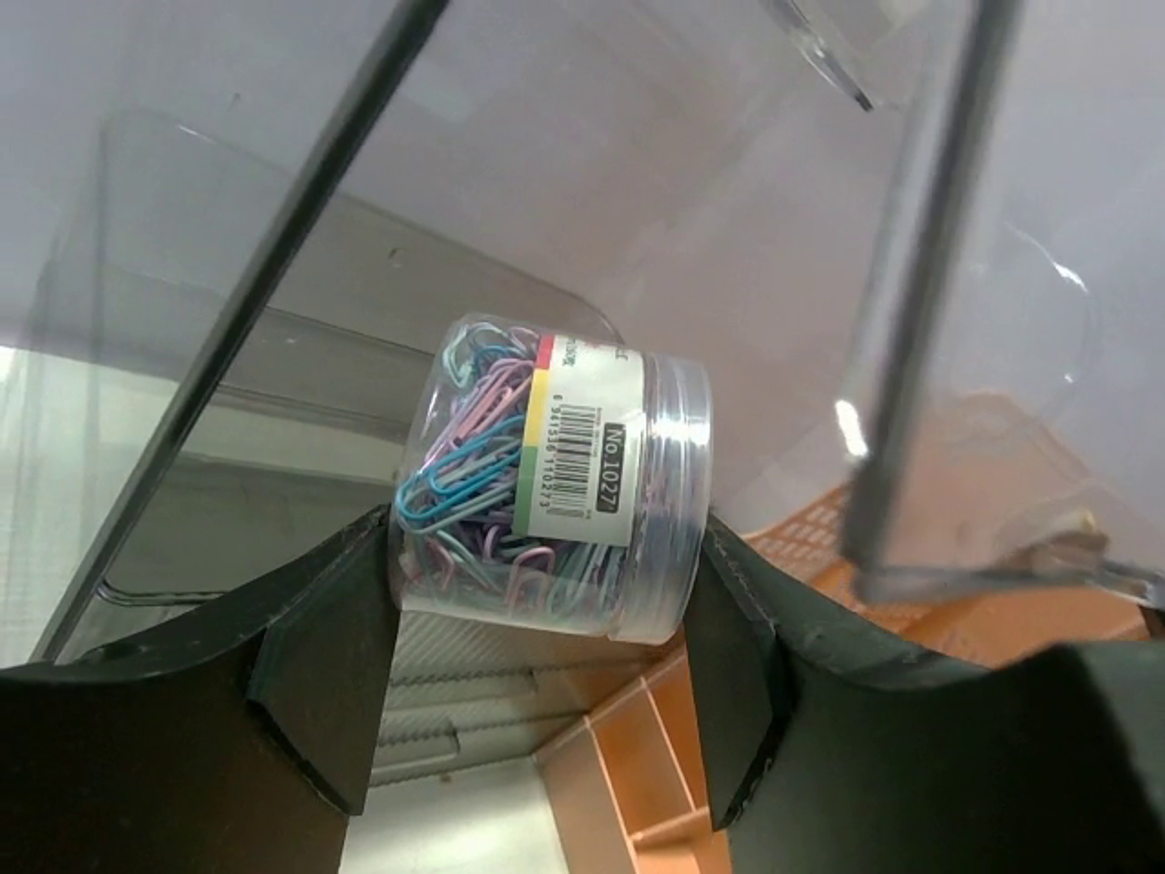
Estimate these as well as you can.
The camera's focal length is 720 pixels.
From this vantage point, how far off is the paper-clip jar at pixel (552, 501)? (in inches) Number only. 4.9
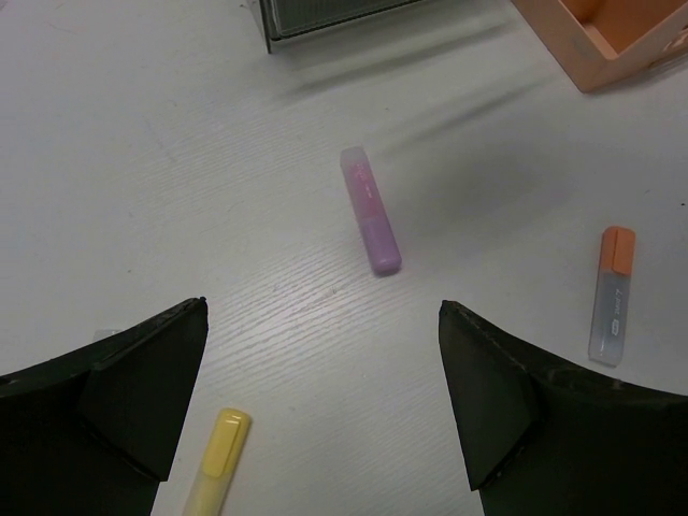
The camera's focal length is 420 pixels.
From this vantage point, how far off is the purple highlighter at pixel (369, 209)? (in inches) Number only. 14.0
